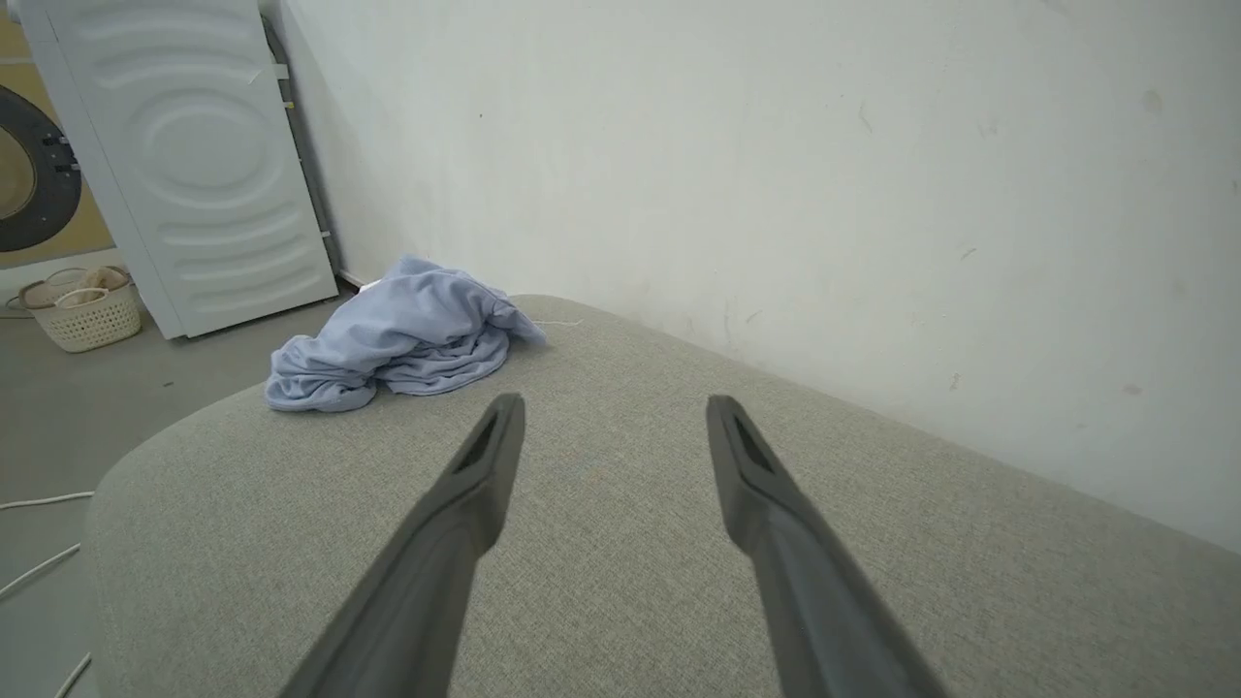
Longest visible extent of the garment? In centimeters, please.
Roughly 21.6 centimetres.
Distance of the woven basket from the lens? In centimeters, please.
Roughly 123.3 centimetres.
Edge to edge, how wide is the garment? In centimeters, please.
Roughly 11.2 centimetres.
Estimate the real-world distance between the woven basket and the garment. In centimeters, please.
Roughly 152.0 centimetres.
